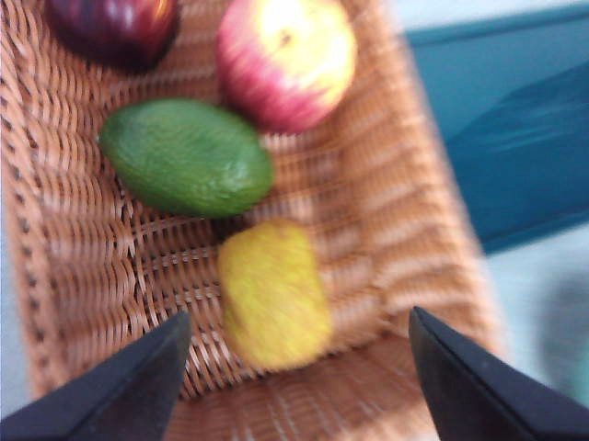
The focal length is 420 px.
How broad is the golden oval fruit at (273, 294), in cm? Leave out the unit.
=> 4.8
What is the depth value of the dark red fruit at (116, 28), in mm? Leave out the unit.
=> 198
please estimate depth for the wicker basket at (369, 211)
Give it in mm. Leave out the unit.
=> 240
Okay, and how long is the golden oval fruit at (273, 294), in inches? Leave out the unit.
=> 2.6
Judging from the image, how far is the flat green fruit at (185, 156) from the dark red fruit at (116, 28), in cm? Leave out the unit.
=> 7.2
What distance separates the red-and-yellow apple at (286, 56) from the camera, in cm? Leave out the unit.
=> 19.1
